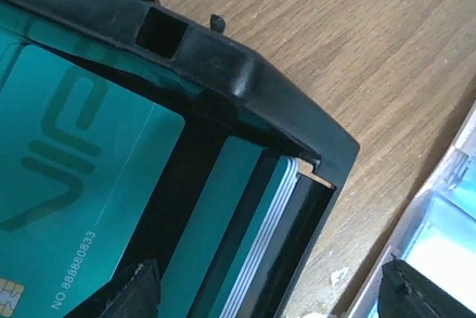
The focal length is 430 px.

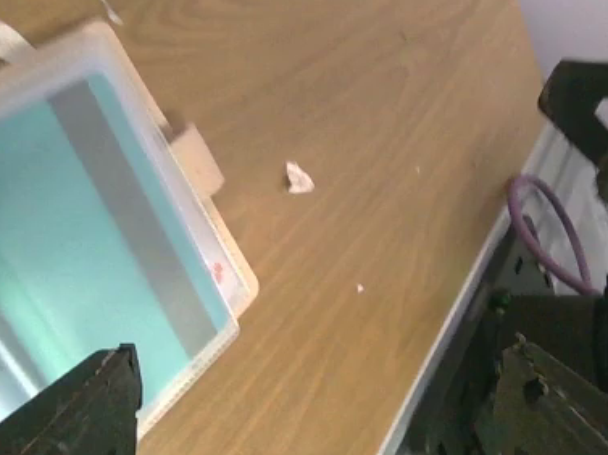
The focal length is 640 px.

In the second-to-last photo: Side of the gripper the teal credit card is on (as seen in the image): left
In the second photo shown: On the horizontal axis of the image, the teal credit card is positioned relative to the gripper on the left.
